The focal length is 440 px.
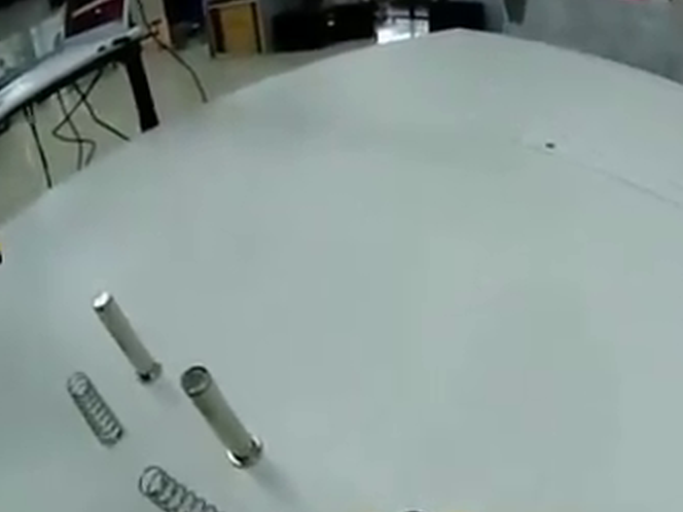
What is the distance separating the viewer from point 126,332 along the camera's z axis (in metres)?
0.20

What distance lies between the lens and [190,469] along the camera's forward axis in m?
0.18

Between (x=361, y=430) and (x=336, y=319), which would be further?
(x=336, y=319)

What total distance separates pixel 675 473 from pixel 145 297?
33.3cm

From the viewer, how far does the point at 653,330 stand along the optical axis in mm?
203

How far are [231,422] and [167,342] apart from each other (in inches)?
4.14

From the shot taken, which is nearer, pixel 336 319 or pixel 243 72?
pixel 336 319

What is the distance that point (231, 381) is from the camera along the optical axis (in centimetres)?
21.7

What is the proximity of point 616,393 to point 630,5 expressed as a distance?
1103 mm

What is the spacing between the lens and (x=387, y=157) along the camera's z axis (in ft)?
1.32

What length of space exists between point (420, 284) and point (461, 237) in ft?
0.19

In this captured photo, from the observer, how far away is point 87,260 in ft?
1.12

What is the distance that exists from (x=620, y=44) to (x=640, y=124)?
589mm

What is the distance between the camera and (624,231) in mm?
281

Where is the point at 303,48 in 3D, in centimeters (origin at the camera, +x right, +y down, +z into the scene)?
(-50.4, -246.7, 474.0)

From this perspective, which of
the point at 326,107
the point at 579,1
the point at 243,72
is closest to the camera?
the point at 326,107

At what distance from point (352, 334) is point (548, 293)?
0.12m

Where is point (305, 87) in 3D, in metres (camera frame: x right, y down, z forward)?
(-0.061, -0.264, 0.643)

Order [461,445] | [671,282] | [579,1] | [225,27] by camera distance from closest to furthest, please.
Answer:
[461,445] < [671,282] < [579,1] < [225,27]

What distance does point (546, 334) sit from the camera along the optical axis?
8.41 inches

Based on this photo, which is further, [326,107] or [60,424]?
[326,107]

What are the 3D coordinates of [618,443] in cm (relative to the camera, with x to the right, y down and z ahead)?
(12.5, 8.2, 15.5)

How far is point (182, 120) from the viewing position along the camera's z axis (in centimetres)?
60.9
